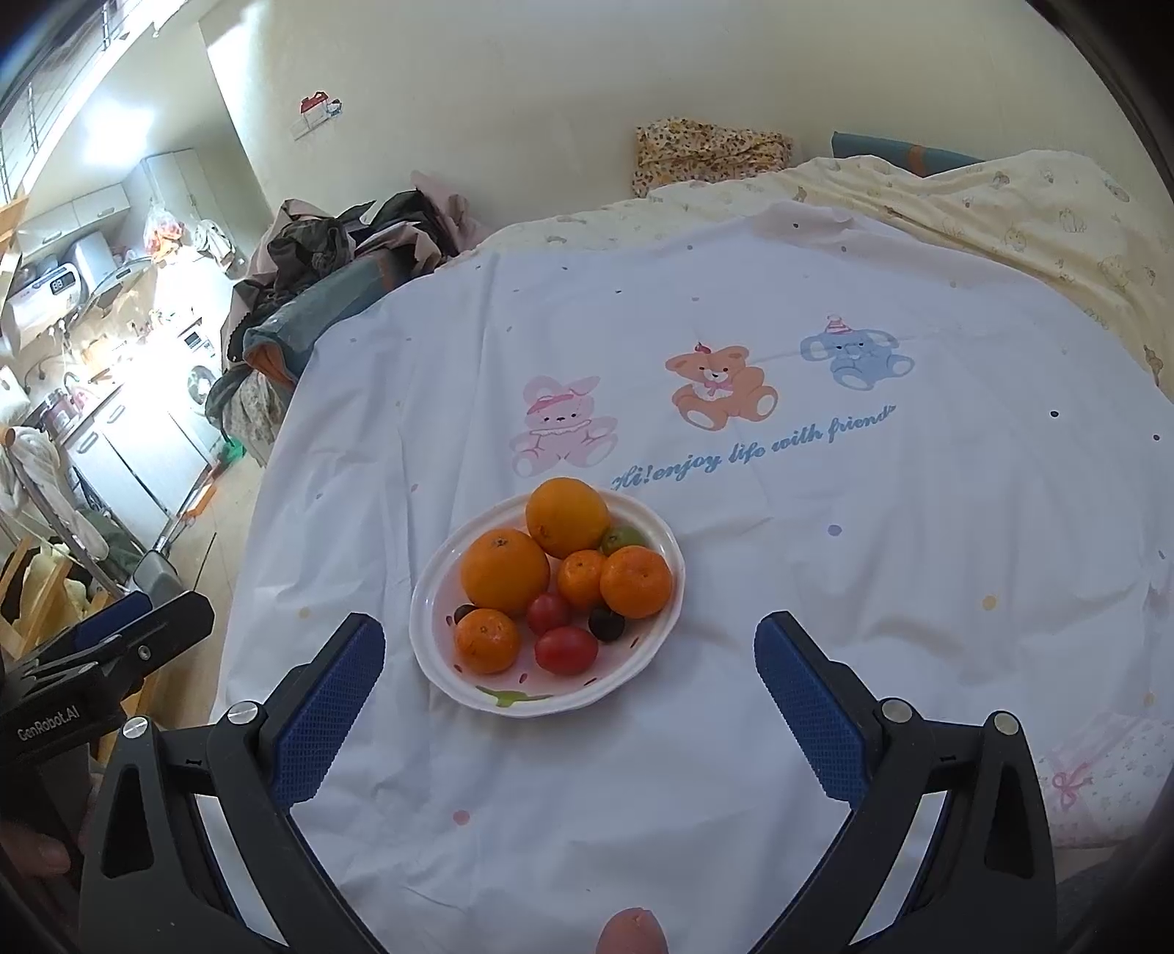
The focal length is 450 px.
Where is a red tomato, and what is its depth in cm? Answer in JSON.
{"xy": [564, 650], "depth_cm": 26.2}
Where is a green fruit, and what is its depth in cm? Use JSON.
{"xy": [617, 534], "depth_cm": 31.0}
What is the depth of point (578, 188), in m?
1.354
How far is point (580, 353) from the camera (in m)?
0.540
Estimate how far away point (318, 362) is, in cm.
54.5
